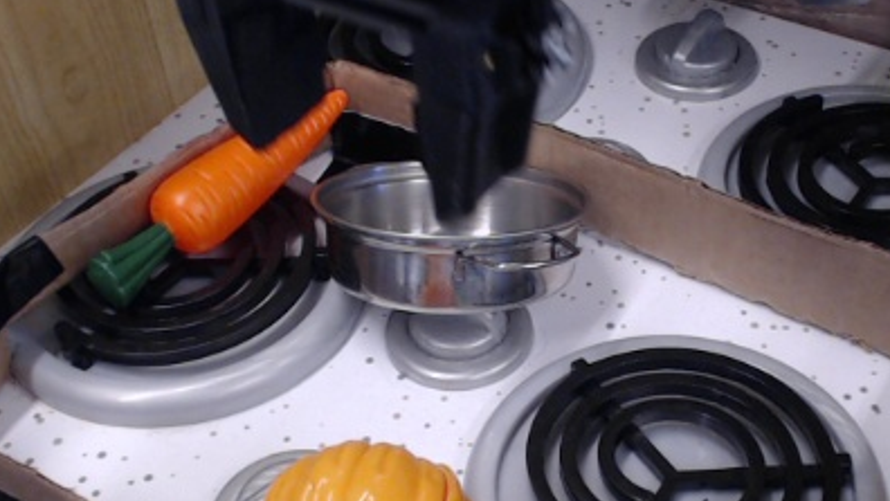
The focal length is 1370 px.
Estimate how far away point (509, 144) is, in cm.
29.9
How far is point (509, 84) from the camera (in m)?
0.273
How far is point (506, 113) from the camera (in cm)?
29.4
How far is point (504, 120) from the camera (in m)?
0.294
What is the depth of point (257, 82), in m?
0.307
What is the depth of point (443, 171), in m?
0.282
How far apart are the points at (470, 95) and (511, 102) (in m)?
0.029
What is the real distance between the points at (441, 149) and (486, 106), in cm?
1.5
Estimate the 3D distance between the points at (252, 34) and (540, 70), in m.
0.077
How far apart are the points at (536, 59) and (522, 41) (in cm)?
0.4
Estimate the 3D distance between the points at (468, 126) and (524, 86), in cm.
2.3
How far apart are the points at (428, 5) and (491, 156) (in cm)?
3.9
